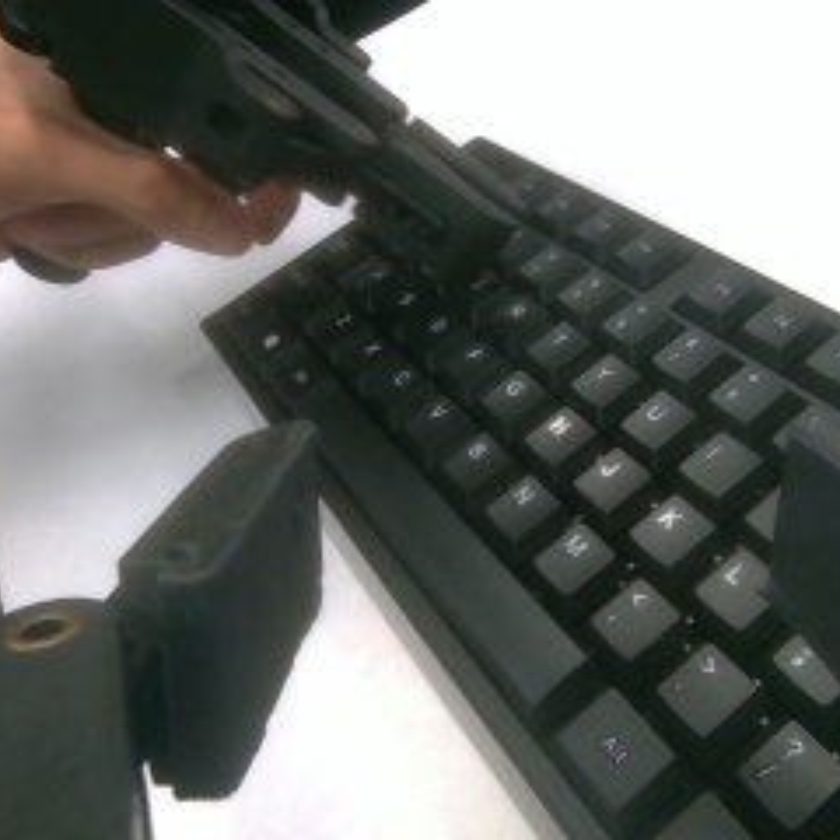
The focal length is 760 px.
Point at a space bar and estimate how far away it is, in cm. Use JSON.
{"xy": [509, 631], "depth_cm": 15.9}
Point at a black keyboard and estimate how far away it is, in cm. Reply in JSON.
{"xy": [554, 404], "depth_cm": 19.5}
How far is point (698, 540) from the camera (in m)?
0.157
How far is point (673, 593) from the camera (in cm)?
15.6
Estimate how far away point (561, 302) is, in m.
0.215
